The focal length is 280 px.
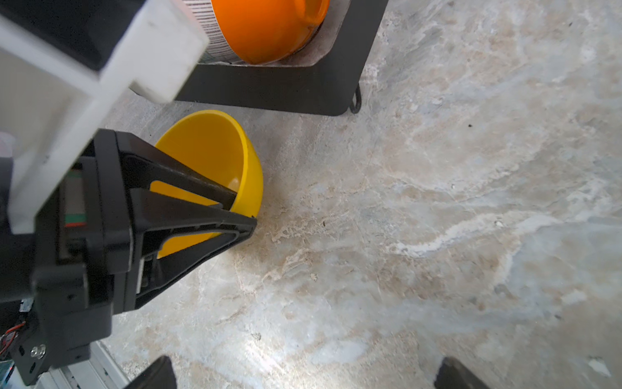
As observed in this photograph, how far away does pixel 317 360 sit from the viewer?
183 mm

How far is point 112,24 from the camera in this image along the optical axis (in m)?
0.084

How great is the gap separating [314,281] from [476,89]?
0.174 m

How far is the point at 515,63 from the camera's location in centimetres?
19.9

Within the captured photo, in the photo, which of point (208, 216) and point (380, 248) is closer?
point (208, 216)

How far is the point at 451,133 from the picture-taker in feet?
0.657

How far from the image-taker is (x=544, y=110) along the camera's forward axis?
182mm

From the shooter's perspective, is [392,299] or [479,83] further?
[479,83]

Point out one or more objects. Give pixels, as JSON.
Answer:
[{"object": "yellow bowl", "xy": [208, 148]}]

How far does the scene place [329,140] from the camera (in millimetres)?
240

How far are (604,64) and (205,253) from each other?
269 millimetres

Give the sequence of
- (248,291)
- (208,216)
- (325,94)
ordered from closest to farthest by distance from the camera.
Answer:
(208,216) < (325,94) < (248,291)

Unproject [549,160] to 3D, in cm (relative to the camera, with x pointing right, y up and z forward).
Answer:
(14.4, 1.9, 17.1)

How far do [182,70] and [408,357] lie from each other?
0.180m

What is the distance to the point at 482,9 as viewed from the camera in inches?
8.79

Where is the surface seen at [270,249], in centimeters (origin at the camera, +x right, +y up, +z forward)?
(-3.4, -4.3, 22.7)

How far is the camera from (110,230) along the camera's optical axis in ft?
0.351

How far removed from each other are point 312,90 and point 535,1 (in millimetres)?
170
